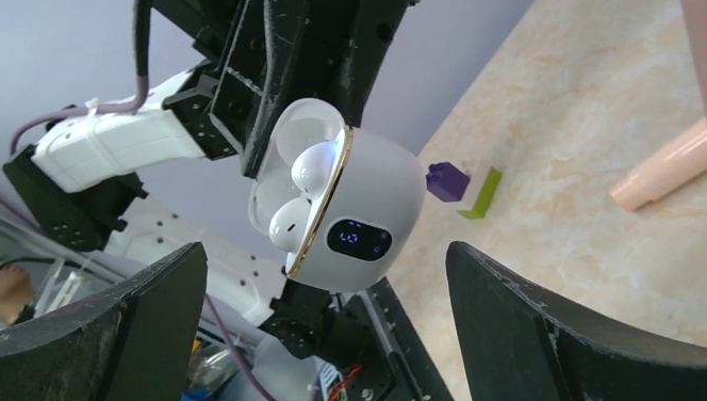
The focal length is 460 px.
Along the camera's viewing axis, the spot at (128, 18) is 70.7 cm out.
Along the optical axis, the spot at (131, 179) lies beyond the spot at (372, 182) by 35.8 cm.
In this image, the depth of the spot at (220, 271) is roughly 51.2 cm.
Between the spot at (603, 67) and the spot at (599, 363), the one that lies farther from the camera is the spot at (603, 67).
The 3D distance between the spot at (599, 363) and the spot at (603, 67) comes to 55.5 cm.
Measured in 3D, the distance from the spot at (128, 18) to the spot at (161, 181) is 27.2 cm.
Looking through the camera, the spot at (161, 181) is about 80.0 cm away.
